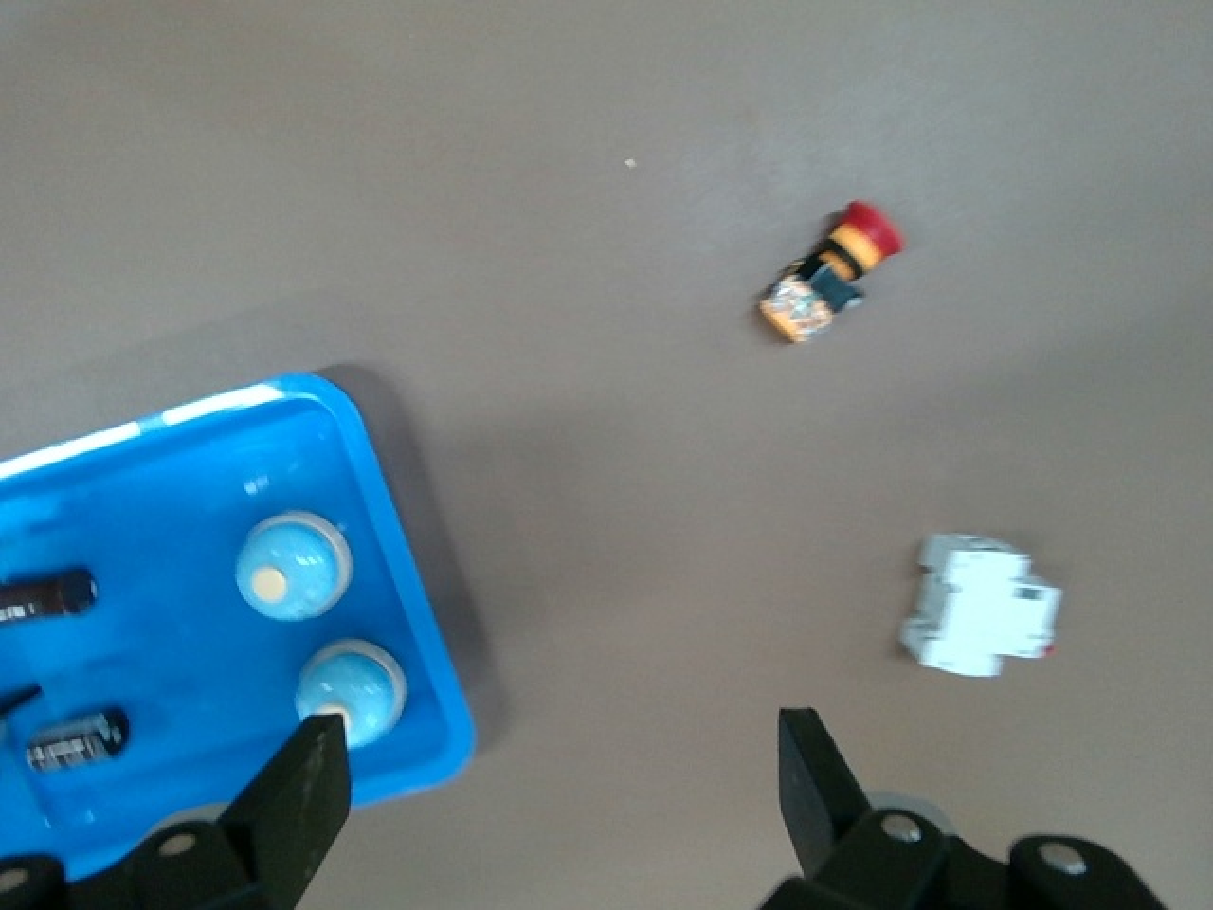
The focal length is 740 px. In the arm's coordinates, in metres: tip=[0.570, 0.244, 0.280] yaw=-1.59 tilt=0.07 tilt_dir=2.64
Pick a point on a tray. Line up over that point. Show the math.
Tray: pixel (148, 503)
Going straight down, the gripper lands at: (603, 473)
Offset right in the picture ≈ -0.279 m
Offset up in the picture ≈ -0.014 m
Picture right, in the arm's axes = (cos(yaw), sin(yaw)) = (cos(-1.59), sin(-1.59)) = (-0.019, -1.000)
Picture up, in the arm's axes = (-sin(yaw), cos(yaw)) = (1.000, -0.019)
Move = offset right × picture right + offset up × picture up = -0.279 × (-0.019, -1.000) + (-0.014) × (1.000, -0.019) = (-0.009, 0.279) m
Goal = tip + move = (0.570, 0.244) + (-0.009, 0.279) = (0.561, 0.523) m
Length of the move = √((-0.009)² + 0.279²) = 0.279 m
Lined up before moving (within 0.02 m)? 0.279 ≥ 0.02, so no
